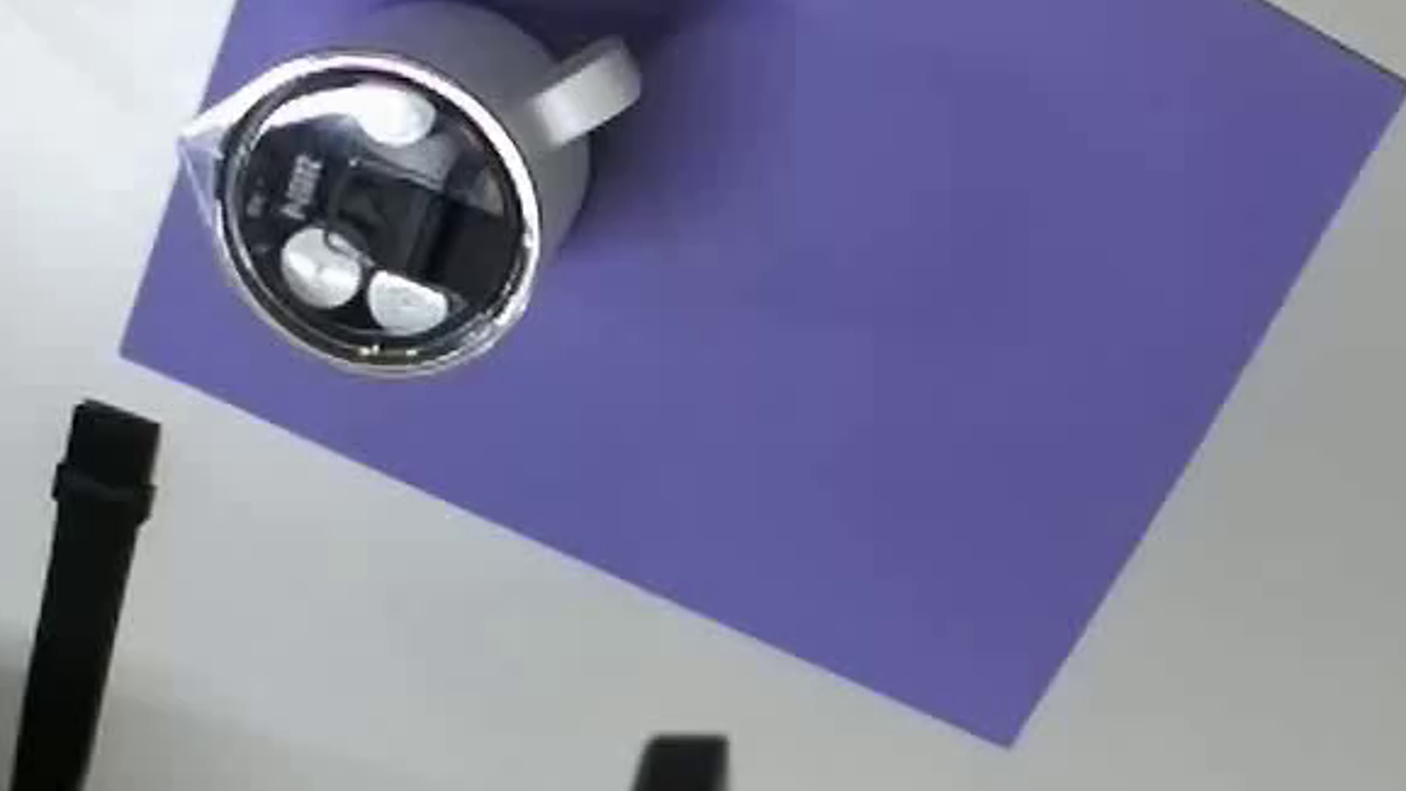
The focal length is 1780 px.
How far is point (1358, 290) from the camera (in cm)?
57.2
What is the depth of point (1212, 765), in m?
0.649
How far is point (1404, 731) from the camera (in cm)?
64.5
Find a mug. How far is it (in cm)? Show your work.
Location: (402, 156)
Opposite edges: (299, 342), (471, 9)
Span in the image = √((471 − 299)² + (342 − 9)²) = 375 px
True span ≈ 10.6 cm
Distance from the camera = focal length × true span ÷ span in the image = 1780 × 10.6 ÷ 375 = 50.3 cm
